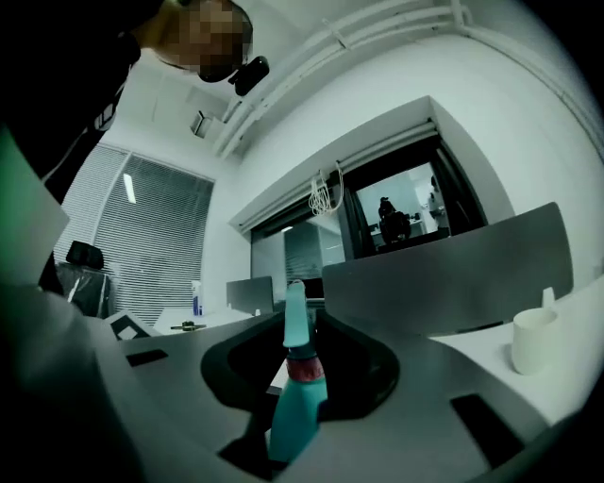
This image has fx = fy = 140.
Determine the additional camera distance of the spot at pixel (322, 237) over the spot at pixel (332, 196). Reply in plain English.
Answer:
With the spot at pixel (332, 196) set to zero depth, the spot at pixel (322, 237) sits at 0.35 m.
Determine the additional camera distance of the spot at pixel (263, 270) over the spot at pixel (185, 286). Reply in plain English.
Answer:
With the spot at pixel (185, 286) set to zero depth, the spot at pixel (263, 270) sits at 0.55 m.
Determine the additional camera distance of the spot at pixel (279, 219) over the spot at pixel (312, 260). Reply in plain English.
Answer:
With the spot at pixel (312, 260) set to zero depth, the spot at pixel (279, 219) sits at 0.32 m.
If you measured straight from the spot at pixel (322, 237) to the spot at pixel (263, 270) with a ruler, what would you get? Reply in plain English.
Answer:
Straight-line distance, the spot at pixel (322, 237) to the spot at pixel (263, 270): 0.87 m.
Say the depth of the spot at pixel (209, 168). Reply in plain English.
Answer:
The spot at pixel (209, 168) appears at a camera distance of 1.61 m.
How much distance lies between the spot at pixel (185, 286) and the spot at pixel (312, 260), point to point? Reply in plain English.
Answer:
Straight-line distance, the spot at pixel (185, 286) to the spot at pixel (312, 260): 1.35 m.
